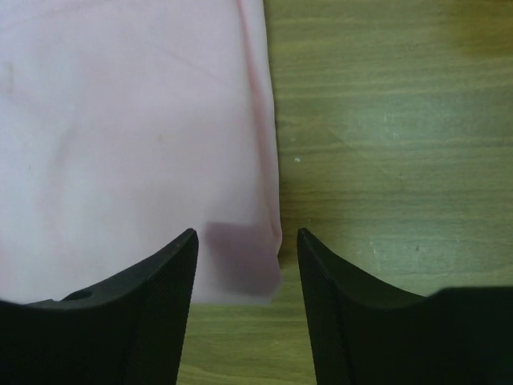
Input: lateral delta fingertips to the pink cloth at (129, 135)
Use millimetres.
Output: Left by 70 millimetres
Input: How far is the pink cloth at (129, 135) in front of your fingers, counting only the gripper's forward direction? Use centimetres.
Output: 6.5 centimetres
